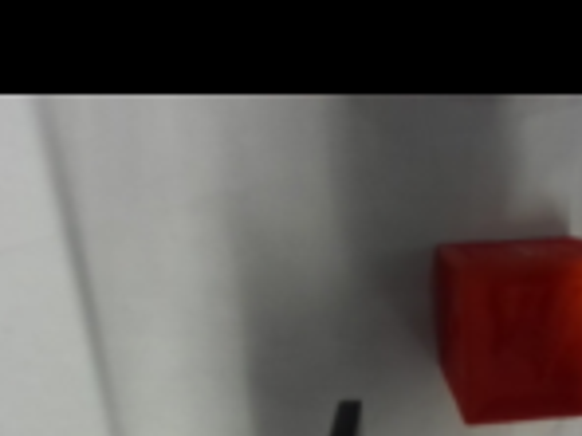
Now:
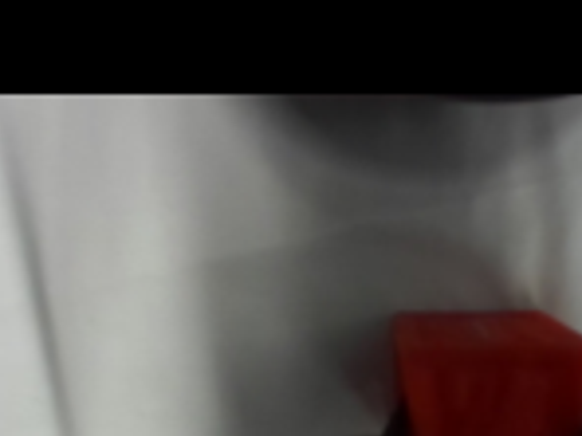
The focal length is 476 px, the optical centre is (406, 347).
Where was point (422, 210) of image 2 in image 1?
[472, 137]
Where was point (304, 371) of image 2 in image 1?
[365, 293]
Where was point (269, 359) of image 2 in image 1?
[333, 283]
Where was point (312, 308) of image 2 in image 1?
[371, 234]
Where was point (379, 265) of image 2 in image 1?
[432, 191]
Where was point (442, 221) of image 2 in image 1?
[491, 147]
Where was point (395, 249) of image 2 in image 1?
[447, 175]
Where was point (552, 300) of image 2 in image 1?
out of view
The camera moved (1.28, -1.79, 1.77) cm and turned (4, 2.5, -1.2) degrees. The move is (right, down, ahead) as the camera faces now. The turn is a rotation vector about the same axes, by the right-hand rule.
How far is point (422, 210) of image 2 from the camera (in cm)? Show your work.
Same point in image 1: (472, 137)
Lens distortion: small
Without the rotation = (472, 137) rotated by (-4, -2.5, 1.2) degrees = (453, 178)
Shift in y = 178 - 210 = -32 px
Pixels from centre = 178 - 347 = -169 px
Depth = (focal length * move down - pixels from centre * move ahead) / shift = (476 * (-1.79) - (-169) * 1.77) / (-32) = (-852.04 - (-299.13)) / (-32) = -552.91 / (-32) = 17.3 cm
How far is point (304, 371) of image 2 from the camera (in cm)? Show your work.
Same point in image 1: (365, 293)
Lens distortion: small
Without the rotation = (365, 293) rotated by (-4, -2.5, 1.2) degrees = (345, 325)
Shift in y = 325 - 371 = -46 px
Pixels from centre = 325 - 347 = -22 px
Depth = (focal length * move down - pixels from centre * move ahead) / shift = (476 * (-1.79) - (-22) * 1.77) / (-46) = (-852.04 - (-38.94)) / (-46) = -813.1 / (-46) = 17.7 cm
